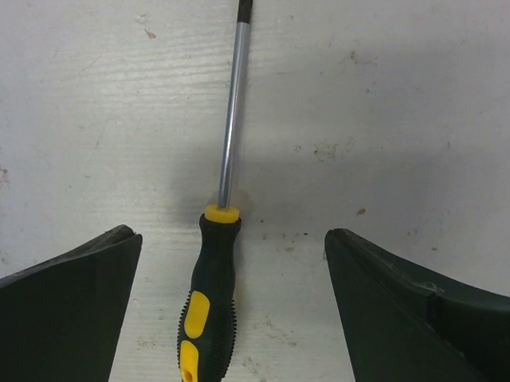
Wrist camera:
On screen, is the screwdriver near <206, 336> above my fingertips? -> No
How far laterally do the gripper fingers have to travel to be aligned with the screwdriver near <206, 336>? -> Left by 12 millimetres
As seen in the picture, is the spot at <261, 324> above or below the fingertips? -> Below
